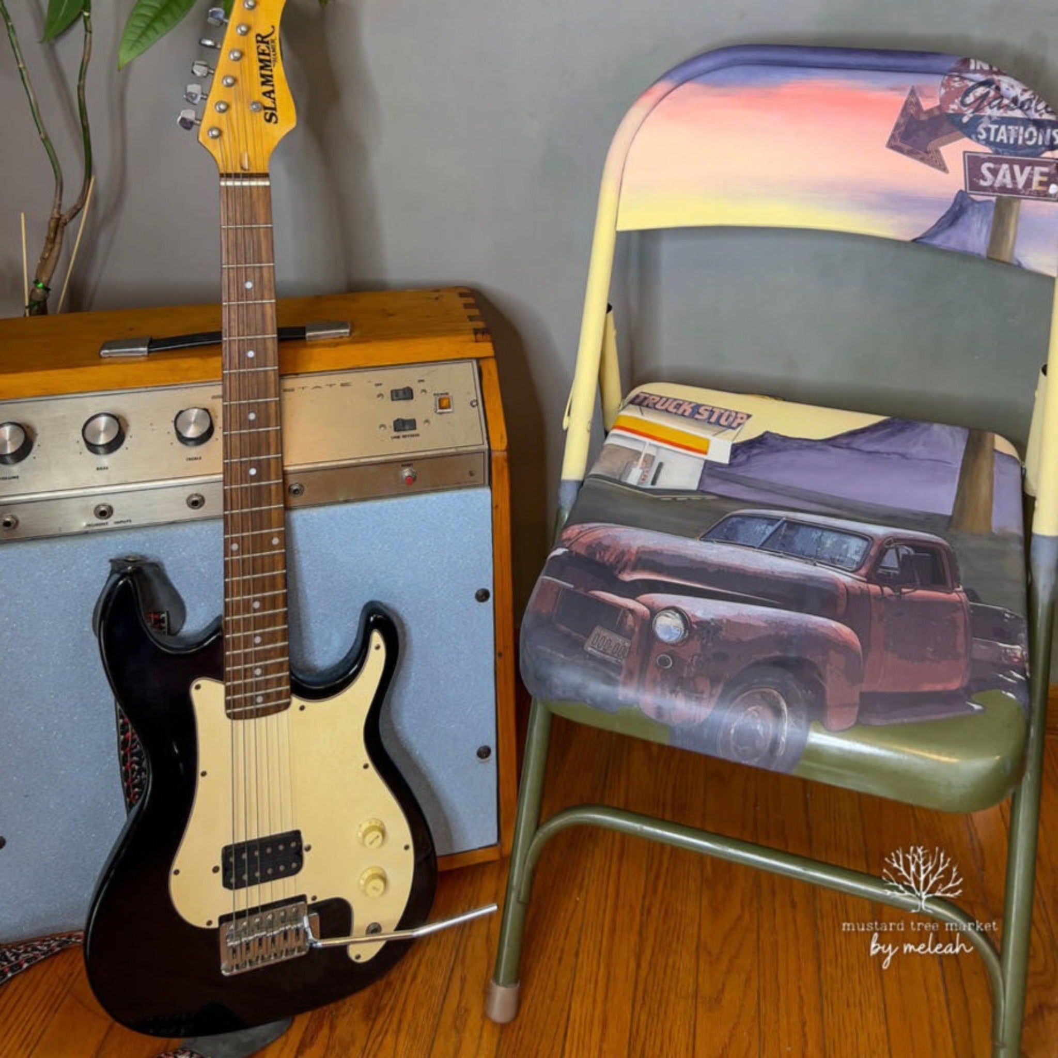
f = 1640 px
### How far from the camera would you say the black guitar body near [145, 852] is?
about 140 cm

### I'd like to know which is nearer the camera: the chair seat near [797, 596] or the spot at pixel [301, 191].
the chair seat near [797, 596]

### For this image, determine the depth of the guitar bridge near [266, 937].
about 146 cm

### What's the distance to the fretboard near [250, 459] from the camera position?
about 138 cm

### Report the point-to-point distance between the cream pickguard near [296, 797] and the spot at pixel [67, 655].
about 23 cm

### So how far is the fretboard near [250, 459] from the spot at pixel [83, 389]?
about 15 cm

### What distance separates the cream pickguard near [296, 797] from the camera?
about 145 cm

